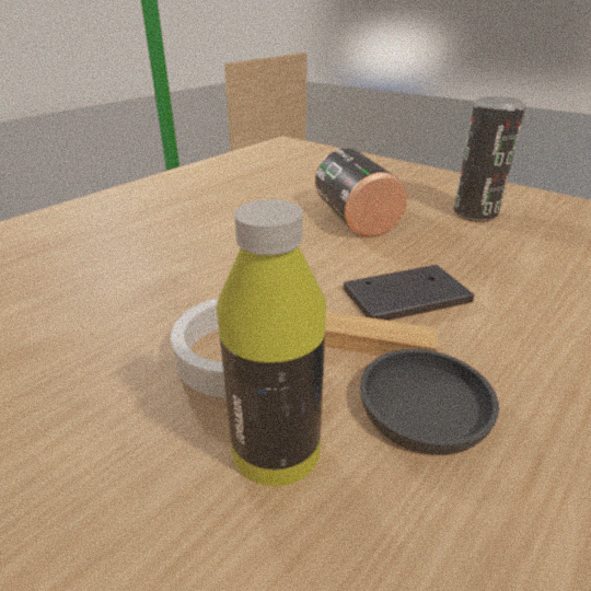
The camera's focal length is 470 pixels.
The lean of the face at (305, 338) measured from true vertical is 0°.
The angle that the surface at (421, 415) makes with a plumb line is 90°.
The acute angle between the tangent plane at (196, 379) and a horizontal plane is 90°.
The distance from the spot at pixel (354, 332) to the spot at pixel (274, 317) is 16.6 cm.
